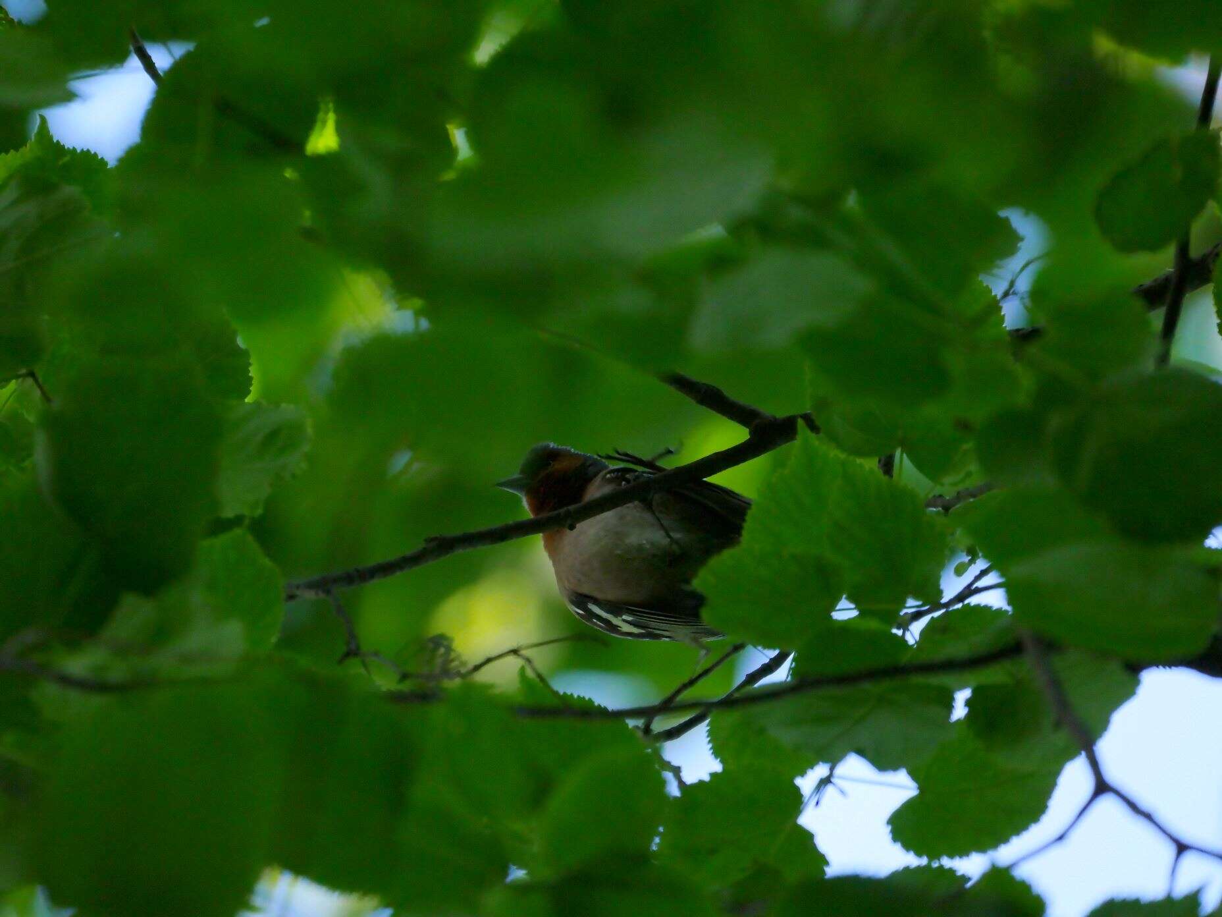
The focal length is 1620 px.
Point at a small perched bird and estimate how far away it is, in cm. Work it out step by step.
Location: (629, 543)
Edge pixels: (522, 462), (720, 634)
Size in the image = √((720 - 522)² + (634 - 462)²) = 262 px
Actual size ≈ 8.5 cm
Distance = focal length · actual size / size in the image = 1620 · 8.5 / 262 = 52.6 cm
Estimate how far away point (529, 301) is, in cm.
22.1
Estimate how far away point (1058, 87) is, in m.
0.230
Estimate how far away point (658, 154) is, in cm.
21.7
